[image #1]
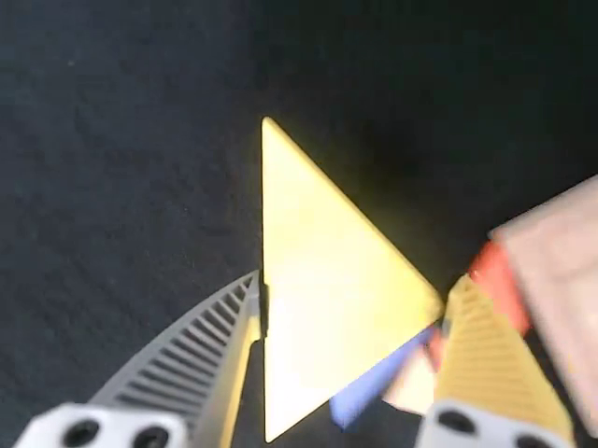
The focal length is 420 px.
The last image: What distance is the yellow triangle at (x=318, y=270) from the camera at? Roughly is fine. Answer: About 12 centimeters.
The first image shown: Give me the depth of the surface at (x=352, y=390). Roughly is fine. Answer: About 18 centimeters.
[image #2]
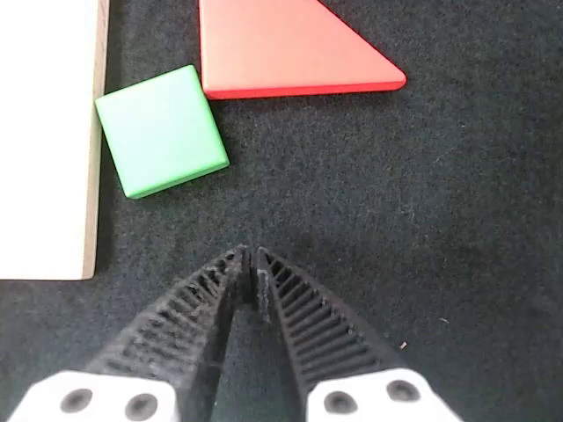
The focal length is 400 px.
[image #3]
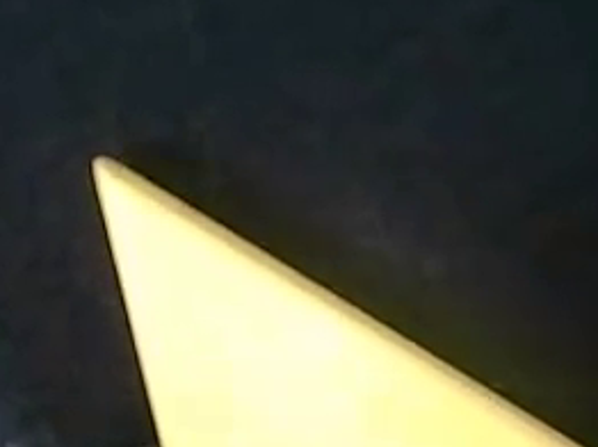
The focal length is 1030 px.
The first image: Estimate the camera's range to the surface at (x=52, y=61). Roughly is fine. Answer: About 14 centimeters.
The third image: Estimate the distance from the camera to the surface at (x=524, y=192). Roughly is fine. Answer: About 11 centimeters.
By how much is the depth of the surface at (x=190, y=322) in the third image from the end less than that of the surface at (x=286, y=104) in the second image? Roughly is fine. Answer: 5 centimeters.
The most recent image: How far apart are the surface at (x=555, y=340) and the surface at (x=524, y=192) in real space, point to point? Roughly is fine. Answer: About 2 centimeters.
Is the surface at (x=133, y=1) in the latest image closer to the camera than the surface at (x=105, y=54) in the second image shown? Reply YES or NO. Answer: YES.
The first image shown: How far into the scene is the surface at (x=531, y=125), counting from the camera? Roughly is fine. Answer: About 14 centimeters.
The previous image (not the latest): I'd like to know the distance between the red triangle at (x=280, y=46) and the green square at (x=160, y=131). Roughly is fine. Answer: About 5 centimeters.
